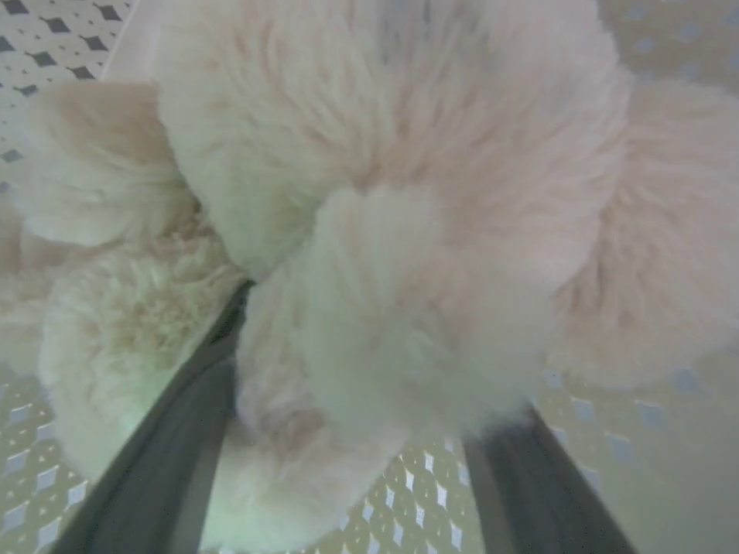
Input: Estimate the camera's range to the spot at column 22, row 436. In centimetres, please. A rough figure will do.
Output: Roughly 15 centimetres.
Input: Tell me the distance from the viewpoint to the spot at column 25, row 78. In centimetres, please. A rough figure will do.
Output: Maybe 15 centimetres.
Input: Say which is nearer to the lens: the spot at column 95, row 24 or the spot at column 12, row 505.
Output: The spot at column 12, row 505 is nearer.
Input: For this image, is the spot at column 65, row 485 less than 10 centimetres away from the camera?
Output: no
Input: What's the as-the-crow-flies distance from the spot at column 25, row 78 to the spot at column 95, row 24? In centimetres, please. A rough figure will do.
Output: Roughly 4 centimetres in a straight line.
